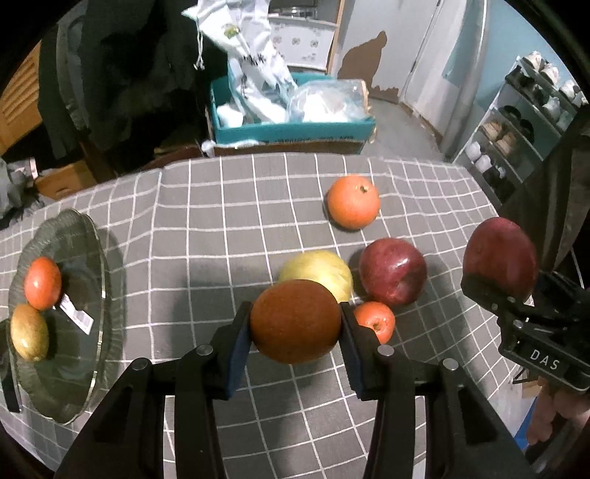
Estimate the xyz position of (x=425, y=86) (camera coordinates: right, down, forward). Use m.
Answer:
(0.989, -1.220, 1.147)

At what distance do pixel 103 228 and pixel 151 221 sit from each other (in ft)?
0.281

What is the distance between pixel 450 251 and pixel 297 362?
0.311 metres

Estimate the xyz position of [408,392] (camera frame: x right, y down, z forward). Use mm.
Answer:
(34, 43, 51)

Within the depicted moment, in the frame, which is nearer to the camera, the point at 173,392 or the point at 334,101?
the point at 173,392

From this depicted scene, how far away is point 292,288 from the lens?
10.1cm

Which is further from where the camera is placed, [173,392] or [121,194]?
[121,194]

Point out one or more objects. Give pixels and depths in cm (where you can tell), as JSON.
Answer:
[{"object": "brown-orange round fruit", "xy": [295, 321], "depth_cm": 9.1}, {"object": "yellow-brown fruit", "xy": [30, 337]}, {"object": "shoe rack", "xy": [524, 122]}, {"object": "glass plate", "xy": [92, 332]}, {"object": "small orange fruit", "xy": [376, 321], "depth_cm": 18.4}, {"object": "yellow-green fruit", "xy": [325, 271], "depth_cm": 17.5}]

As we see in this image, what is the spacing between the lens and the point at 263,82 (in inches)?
14.71

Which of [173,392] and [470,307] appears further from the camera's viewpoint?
[470,307]

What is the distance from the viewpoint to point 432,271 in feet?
0.875

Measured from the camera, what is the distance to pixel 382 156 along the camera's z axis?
32.0 centimetres

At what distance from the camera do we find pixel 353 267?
0.253 meters

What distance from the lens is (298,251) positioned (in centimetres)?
24.8

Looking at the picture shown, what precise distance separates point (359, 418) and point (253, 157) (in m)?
0.314

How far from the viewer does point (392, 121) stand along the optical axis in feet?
4.085

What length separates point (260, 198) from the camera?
0.265 metres

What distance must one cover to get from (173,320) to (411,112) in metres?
1.942
